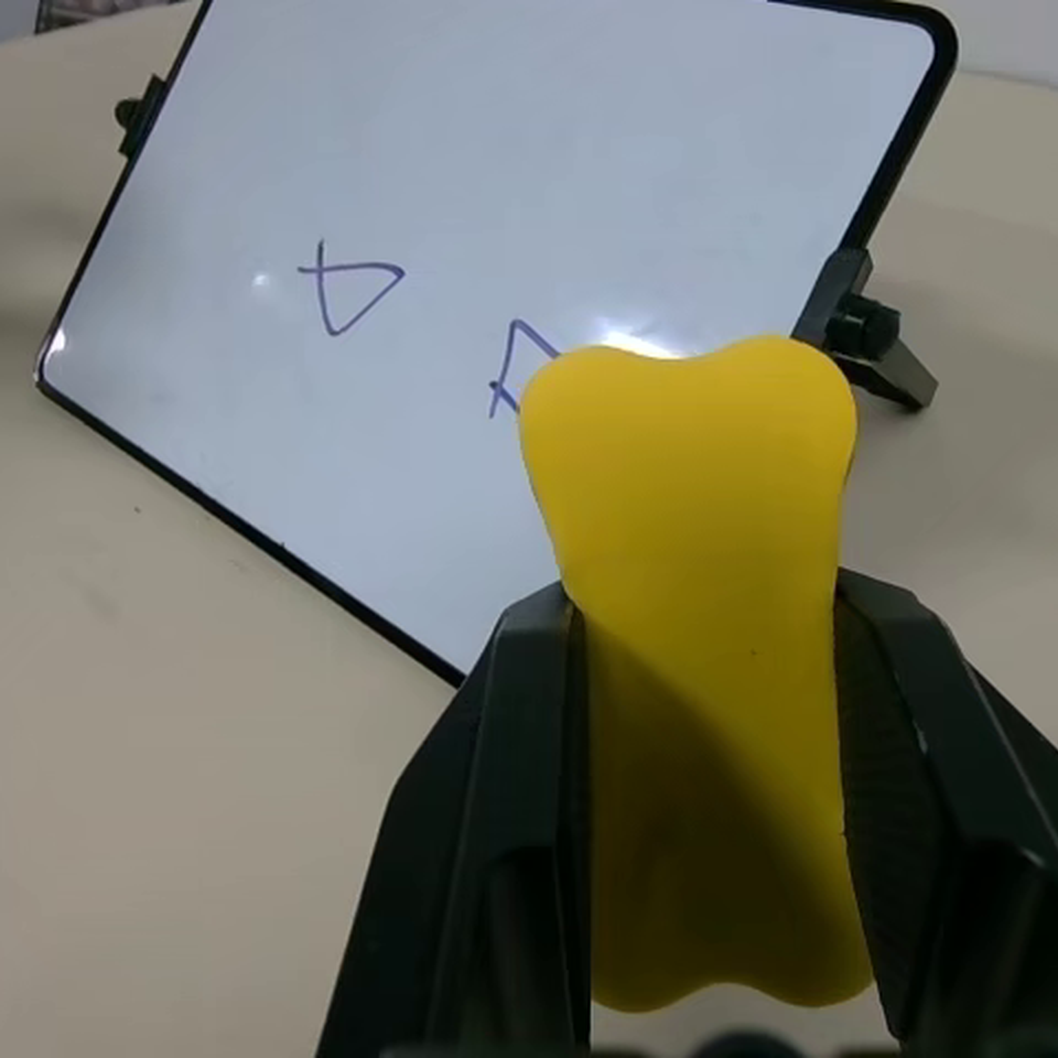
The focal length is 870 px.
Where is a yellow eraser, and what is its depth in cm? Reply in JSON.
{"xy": [697, 638], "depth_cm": 8.7}
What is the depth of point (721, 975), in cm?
8.9
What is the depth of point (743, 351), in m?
0.089
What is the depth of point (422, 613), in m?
0.242
